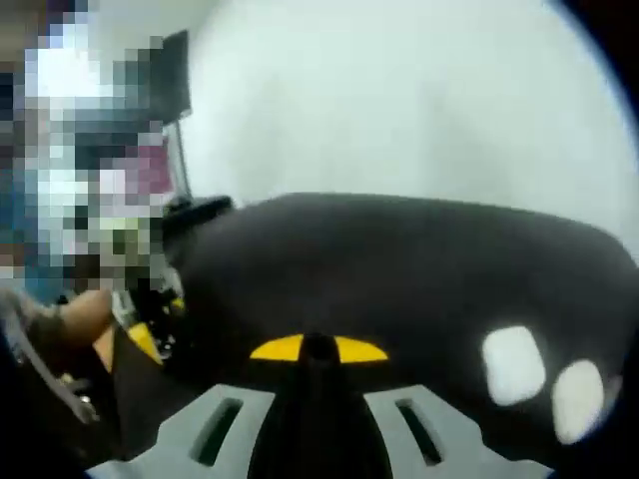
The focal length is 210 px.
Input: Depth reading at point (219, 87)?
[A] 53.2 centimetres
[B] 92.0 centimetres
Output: [B] 92.0 centimetres
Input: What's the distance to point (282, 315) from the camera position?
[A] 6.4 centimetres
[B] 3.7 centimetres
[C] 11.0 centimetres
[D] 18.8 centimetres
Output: [D] 18.8 centimetres
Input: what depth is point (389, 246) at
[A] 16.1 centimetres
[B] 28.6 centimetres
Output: [B] 28.6 centimetres
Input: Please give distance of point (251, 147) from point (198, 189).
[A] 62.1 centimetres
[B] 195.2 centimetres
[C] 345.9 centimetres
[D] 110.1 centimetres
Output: [D] 110.1 centimetres
